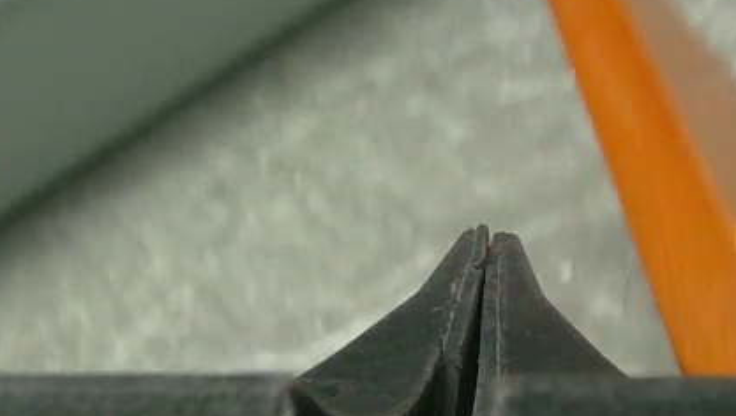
**How far into the scene is the point at (75, 240), counting from the camera? A rough figure will do.**
39cm

**Which one is more distant from the lens: the point at (565, 362) or the point at (318, 90)?**
the point at (318, 90)

**Let me know the depth of the point at (230, 261). A rough figure will do.**
34cm

**At what distance from the camera does the point at (339, 284) appear? A rough figure will do.**
31cm

**Would the point at (66, 184) be more than 20cm from the camera in this shot? True or false?**
true

**distance from camera to the point at (272, 240)? A rough figure will do.**
34cm

**How far from the point at (66, 184) is the point at (272, 240)? A rough figure will do.**
14cm

**Determine the distance from the point at (75, 240) to the point at (565, 362). A rough figure will do.**
35cm

